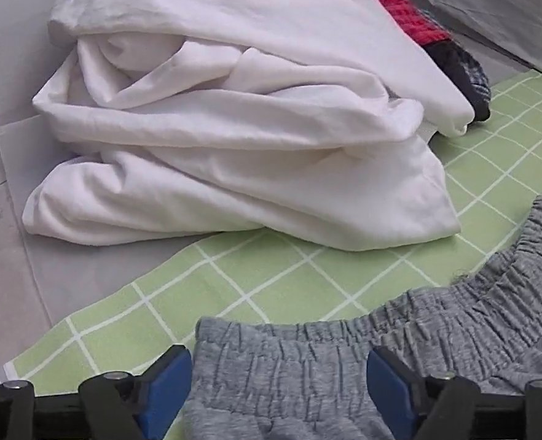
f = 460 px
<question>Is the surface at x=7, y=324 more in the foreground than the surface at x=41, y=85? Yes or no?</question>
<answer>yes</answer>
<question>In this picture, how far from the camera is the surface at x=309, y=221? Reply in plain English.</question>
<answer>The camera is separated from the surface at x=309, y=221 by 27.0 cm.</answer>
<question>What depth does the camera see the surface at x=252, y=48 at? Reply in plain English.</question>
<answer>The z-distance from the camera to the surface at x=252, y=48 is 29.0 cm.</answer>
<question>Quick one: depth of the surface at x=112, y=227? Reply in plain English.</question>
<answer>The surface at x=112, y=227 lies at roughly 28.7 cm from the camera.</answer>
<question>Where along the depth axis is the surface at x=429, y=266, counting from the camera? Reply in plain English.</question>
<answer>The surface at x=429, y=266 appears at a camera distance of 27.1 cm.</answer>
